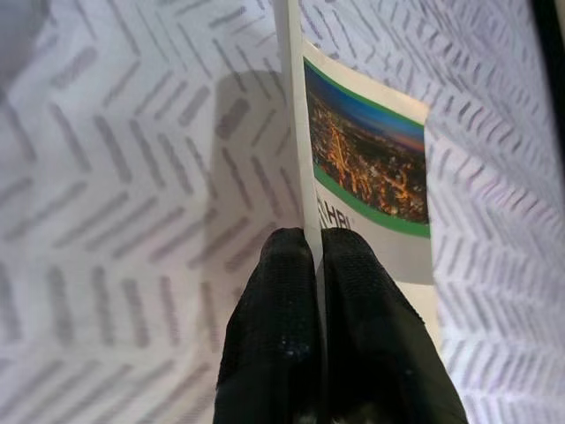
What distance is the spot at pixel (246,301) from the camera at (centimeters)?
6.9

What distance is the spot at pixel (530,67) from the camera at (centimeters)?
40.1

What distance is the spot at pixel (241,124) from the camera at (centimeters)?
20.2

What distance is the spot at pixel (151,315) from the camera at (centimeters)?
15.8

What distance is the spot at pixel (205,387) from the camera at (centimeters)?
16.1

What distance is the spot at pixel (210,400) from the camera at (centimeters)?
16.1

